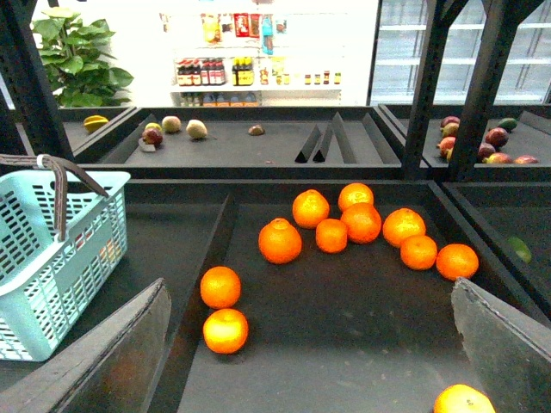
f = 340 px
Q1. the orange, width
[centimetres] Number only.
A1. 9.6

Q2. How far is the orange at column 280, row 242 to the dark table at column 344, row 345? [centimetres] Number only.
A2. 25.1

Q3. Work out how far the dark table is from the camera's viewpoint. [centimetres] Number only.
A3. 58.9

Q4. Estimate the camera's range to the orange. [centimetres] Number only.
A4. 74.4

